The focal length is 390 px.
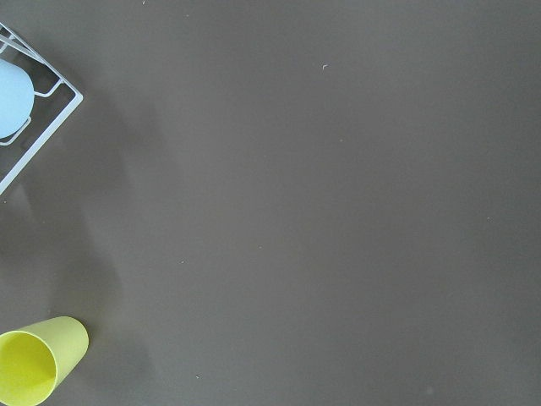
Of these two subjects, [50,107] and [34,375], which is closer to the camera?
[34,375]

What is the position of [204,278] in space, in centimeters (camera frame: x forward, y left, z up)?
(44.5, 7.5, -8.3)

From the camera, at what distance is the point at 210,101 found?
0.442 m

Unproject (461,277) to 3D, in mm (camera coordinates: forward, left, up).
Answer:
(435, -211, -79)

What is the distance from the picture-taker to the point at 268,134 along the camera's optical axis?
440mm

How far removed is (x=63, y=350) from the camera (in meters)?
0.391

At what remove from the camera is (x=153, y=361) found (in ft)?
1.471

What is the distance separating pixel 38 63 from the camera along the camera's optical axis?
17.45 inches

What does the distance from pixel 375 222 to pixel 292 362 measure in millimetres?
183

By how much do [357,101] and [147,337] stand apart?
0.356 meters

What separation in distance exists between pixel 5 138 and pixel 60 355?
0.251 metres

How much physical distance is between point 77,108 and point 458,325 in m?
0.493

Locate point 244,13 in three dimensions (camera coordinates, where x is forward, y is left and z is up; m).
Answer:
(0.440, 0.029, 0.214)

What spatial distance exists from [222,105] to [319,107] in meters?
0.108

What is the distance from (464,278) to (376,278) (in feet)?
0.317

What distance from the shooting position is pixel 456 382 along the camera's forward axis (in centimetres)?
43.7

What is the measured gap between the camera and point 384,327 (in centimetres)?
43.8

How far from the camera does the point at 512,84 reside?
43.0 centimetres

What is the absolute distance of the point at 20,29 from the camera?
450 mm
